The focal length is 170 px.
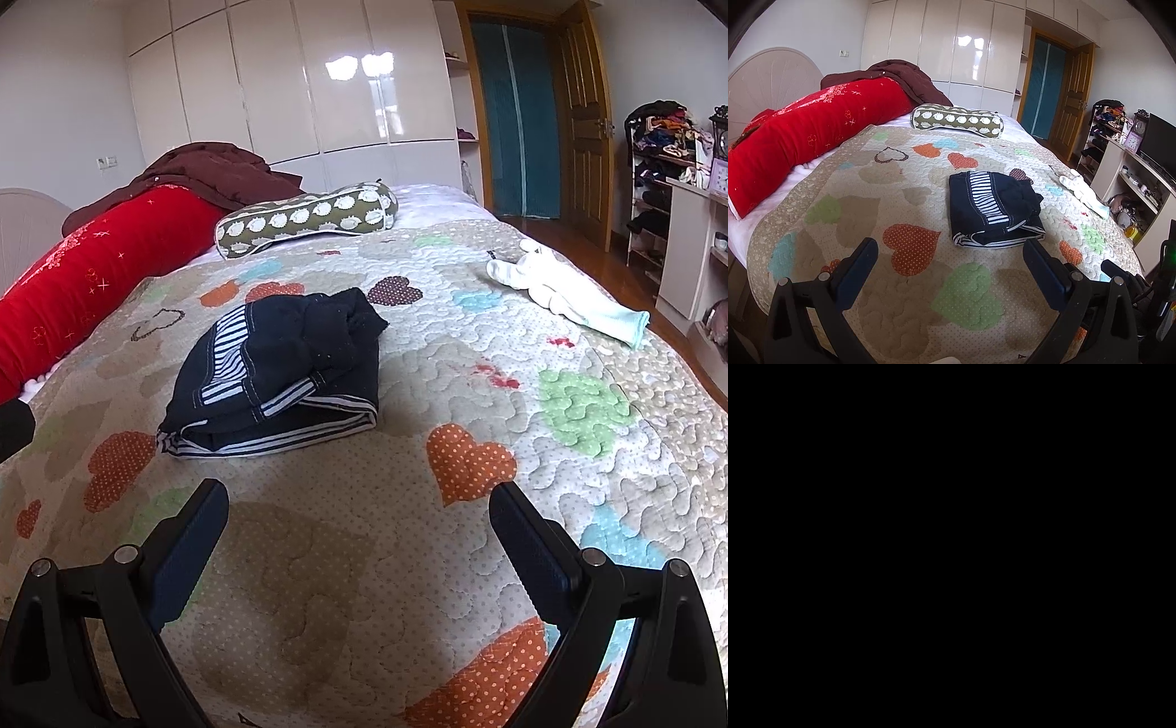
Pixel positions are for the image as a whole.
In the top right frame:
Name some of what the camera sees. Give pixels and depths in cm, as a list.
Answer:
- brown blanket [902, 78]: 77.5 cm

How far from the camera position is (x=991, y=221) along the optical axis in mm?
244

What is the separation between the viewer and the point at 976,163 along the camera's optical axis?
0.490 metres

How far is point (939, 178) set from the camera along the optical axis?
0.402 m

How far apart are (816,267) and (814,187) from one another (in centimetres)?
21.9

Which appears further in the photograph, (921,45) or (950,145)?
(921,45)

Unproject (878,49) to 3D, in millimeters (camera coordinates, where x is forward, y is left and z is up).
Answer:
(1580, 951, 1837)

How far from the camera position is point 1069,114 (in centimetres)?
211.3

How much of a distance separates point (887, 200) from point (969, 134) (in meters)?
0.529

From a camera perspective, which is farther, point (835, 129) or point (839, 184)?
point (835, 129)

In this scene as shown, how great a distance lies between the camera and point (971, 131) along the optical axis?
2.360 ft

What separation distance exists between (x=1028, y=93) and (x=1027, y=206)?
311.2cm

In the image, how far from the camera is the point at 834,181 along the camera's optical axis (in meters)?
0.335

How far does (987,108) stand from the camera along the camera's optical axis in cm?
199.4

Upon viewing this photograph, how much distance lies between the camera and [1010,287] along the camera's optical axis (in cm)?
19.7

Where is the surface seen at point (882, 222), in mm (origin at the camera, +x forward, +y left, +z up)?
(271, 116, -57)

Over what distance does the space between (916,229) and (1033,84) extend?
326.3 centimetres

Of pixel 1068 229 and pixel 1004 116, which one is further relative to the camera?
pixel 1004 116
